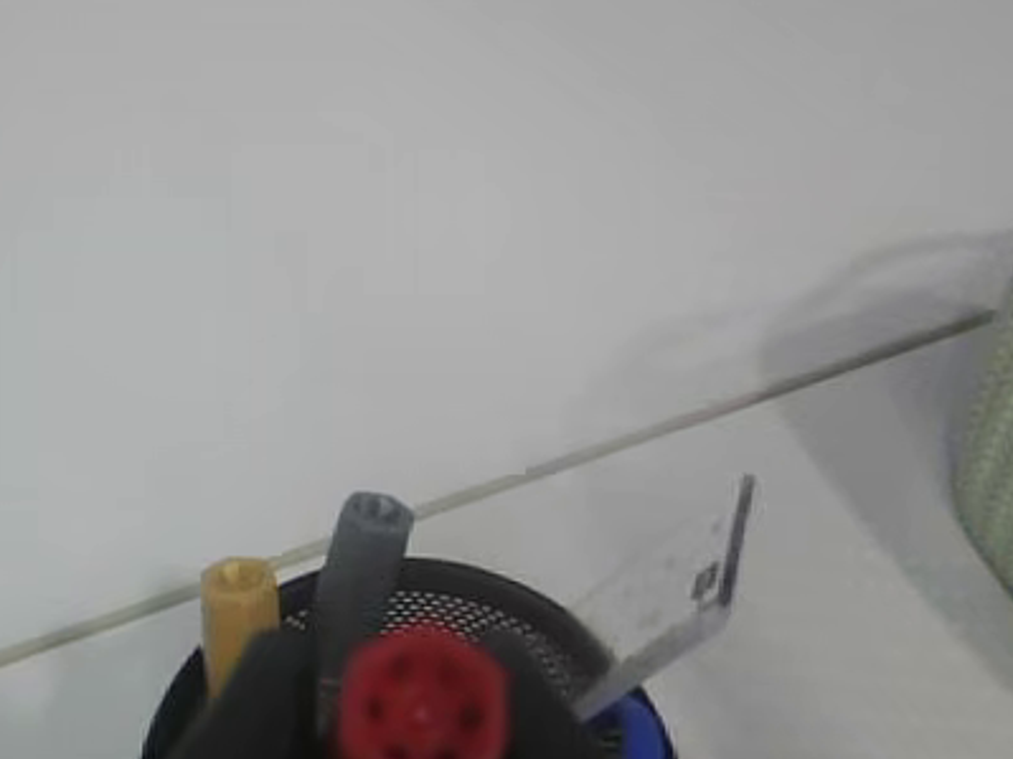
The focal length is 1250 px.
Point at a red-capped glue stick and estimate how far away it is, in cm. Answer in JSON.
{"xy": [417, 712], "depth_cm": 9.2}
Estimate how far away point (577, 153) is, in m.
0.46
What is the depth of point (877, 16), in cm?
53.1
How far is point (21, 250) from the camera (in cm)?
41.3
